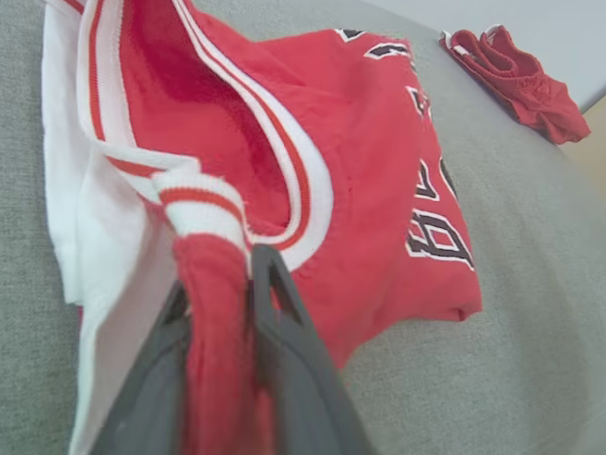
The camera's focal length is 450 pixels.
How far is the jersey seen at (364, 126) located from pixel (255, 8)?
(a) 3.2 inches
(b) 7.7 inches
(c) 4.9 inches
(d) 2.0 inches
(b)
I'm trying to tell which is farther from the camera, the jersey seen at (364, 126) or pixel (539, 207).
(a) pixel (539, 207)
(b) the jersey seen at (364, 126)
(a)
Which is closer to where the photo was taken from, pixel (264, 179) or pixel (255, 8)?
(a) pixel (264, 179)
(b) pixel (255, 8)
(a)
Pixel (461, 78) — depth?
(a) 19.9 inches
(b) 28.8 inches
(a)
